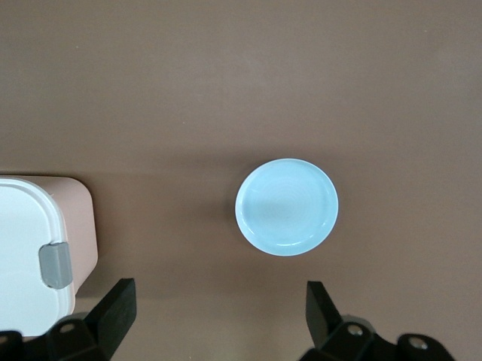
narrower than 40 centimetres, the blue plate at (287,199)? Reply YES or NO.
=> YES
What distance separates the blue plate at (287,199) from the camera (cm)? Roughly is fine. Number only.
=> 54
